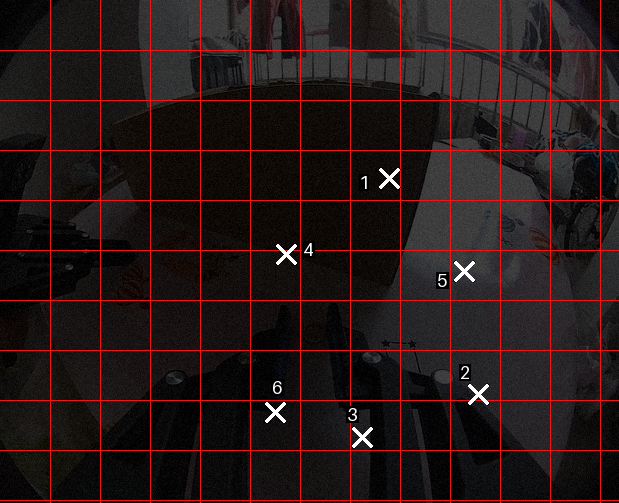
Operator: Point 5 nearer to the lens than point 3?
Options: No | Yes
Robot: No
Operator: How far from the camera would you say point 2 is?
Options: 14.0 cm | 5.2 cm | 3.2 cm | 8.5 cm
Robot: 8.5 cm
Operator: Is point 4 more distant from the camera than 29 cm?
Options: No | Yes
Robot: No
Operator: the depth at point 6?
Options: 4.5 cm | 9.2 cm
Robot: 9.2 cm
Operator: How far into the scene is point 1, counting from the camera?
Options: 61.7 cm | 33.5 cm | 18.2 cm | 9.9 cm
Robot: 9.9 cm
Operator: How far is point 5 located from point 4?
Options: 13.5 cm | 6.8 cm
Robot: 13.5 cm
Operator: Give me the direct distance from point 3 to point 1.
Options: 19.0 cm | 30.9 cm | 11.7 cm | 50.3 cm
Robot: 11.7 cm
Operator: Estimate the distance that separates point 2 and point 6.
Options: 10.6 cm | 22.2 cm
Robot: 10.6 cm
